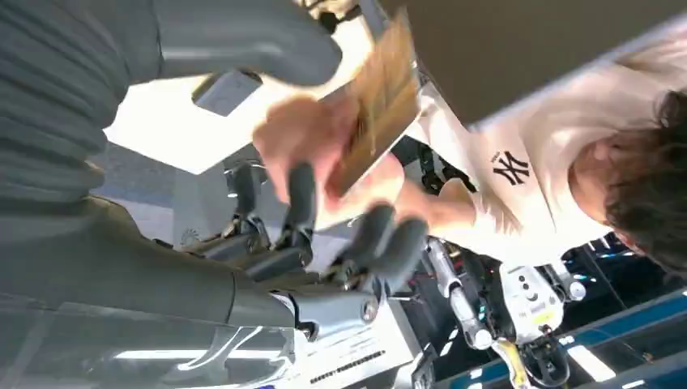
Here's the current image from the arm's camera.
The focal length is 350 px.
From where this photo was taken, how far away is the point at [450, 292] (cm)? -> 181.5 cm
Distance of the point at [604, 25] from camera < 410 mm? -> yes
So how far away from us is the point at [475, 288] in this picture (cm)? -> 184.3 cm
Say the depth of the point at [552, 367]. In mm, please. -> 1748 mm
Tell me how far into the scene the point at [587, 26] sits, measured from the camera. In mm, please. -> 170 mm
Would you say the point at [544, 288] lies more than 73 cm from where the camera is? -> yes
